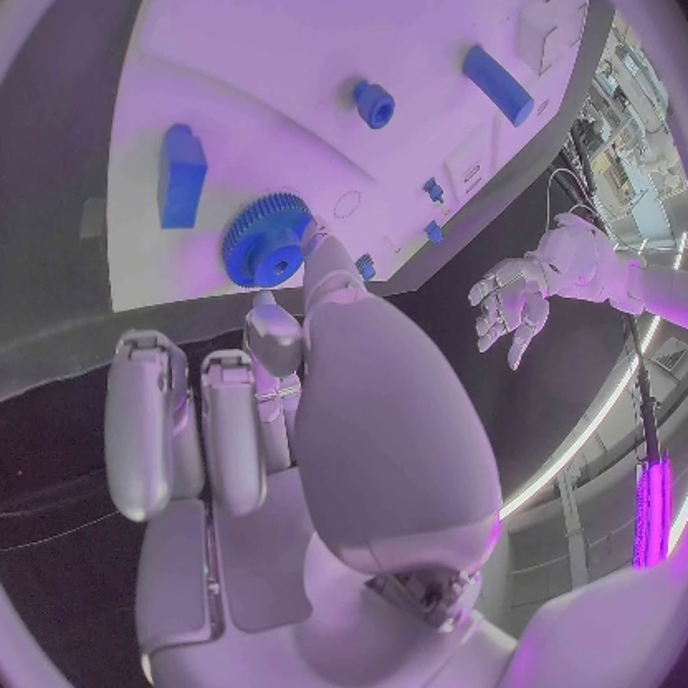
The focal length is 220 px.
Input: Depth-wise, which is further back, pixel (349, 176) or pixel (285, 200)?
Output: Of pixel (349, 176) and pixel (285, 200), the camera is farther from pixel (349, 176).
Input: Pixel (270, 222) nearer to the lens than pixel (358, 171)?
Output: Yes
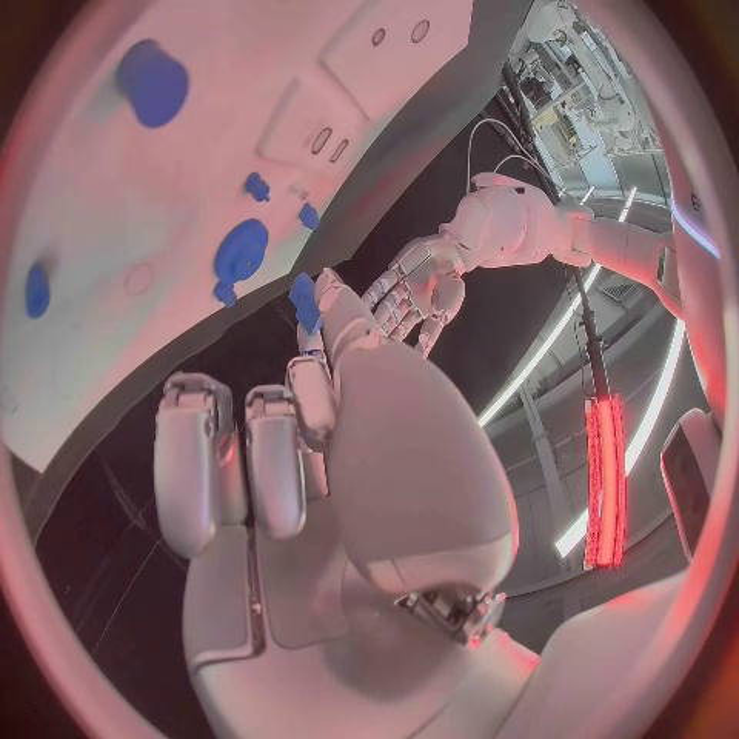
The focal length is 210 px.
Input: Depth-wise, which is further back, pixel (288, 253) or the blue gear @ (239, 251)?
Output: Of pixel (288, 253) and the blue gear @ (239, 251), the camera is farther from pixel (288, 253).
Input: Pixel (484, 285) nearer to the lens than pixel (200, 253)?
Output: No
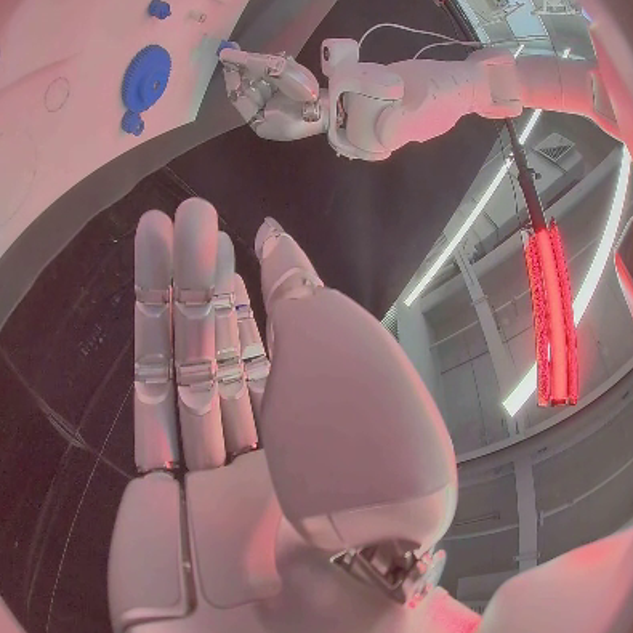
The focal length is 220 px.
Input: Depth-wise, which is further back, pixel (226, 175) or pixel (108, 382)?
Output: Of pixel (226, 175) and pixel (108, 382), the camera is farther from pixel (226, 175).
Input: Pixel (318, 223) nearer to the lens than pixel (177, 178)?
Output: No
